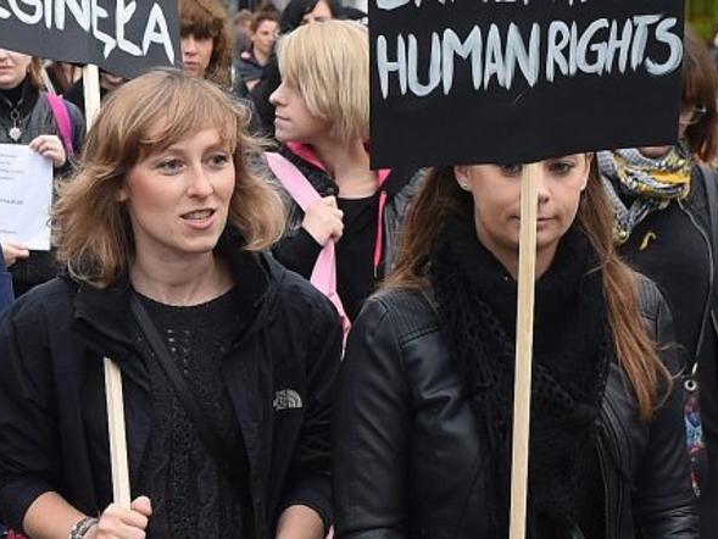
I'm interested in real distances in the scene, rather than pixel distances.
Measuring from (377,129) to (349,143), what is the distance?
2060mm

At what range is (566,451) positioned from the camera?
353 centimetres

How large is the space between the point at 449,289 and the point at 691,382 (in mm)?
1671

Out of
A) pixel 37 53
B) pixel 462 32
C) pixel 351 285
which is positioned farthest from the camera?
pixel 351 285

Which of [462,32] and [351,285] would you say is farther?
[351,285]

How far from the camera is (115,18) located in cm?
445

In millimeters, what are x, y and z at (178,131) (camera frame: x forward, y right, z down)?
(3787, -348, -267)

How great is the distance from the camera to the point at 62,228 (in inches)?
156

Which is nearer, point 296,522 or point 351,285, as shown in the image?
point 296,522

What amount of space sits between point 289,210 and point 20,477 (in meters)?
1.67

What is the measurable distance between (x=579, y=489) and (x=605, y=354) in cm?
25

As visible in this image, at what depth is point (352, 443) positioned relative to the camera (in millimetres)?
3494

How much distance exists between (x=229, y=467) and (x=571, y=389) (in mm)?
685

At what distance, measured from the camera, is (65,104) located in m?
7.05

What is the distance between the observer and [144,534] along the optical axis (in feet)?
11.9

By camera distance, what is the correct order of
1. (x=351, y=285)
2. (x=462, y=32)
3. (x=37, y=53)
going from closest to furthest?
(x=462, y=32)
(x=37, y=53)
(x=351, y=285)

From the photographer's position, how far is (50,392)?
12.4 feet

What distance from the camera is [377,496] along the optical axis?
3.46 m

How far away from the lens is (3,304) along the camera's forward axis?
523 cm

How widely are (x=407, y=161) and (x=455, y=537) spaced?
2.19 ft

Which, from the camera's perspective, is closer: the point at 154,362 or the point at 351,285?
the point at 154,362

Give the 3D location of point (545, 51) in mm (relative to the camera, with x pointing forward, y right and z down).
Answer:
(3462, 328, -383)

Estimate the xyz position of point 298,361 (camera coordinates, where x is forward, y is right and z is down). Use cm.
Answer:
(387, -12, 18)
